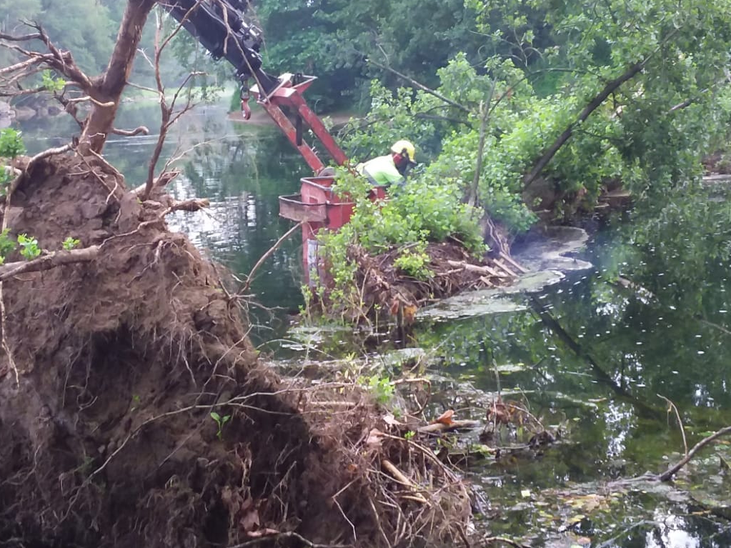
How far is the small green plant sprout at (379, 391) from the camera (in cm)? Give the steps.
Opposite edges: (364, 387), (395, 387)
Physical size ~ 21.6 cm
Size in pixels = 395 - 364 = 31 px
Focal length ~ 950 px
Depth = focal length * physical size / size in pixels = 950 * 21.6 / 31 = 661.9 cm
